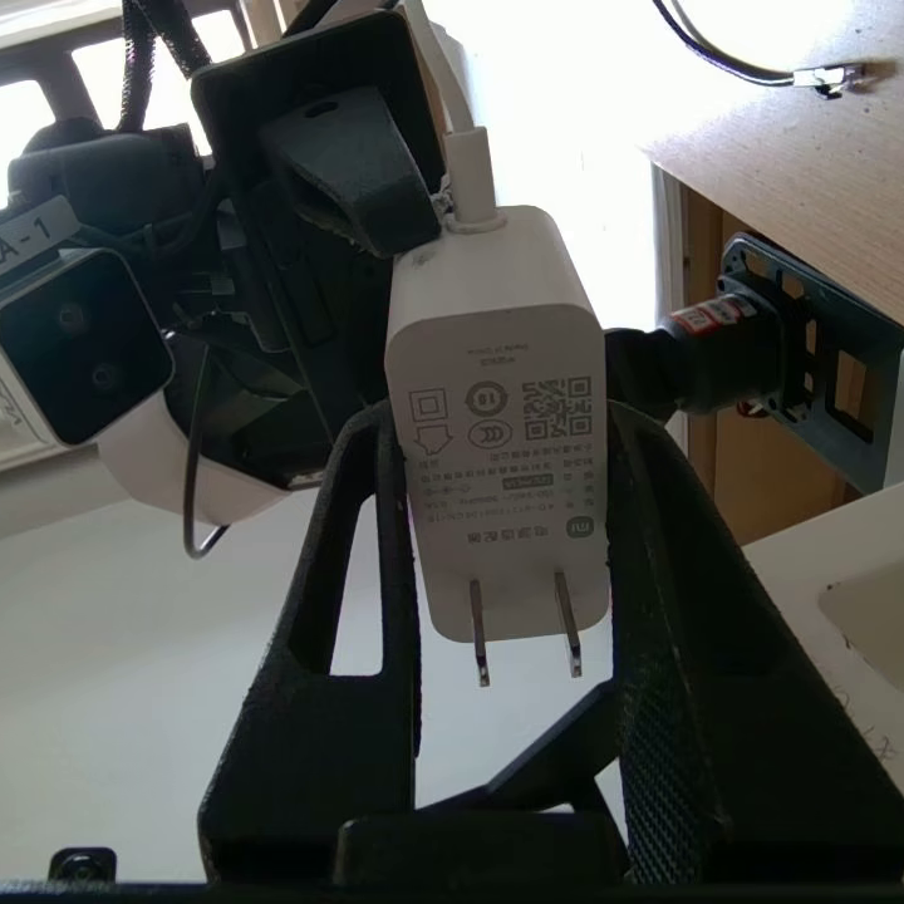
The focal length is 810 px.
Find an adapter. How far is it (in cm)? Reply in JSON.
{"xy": [497, 347], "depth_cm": 11.2}
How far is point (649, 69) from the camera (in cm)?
55.6
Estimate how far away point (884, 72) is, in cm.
34.9
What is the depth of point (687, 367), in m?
0.597
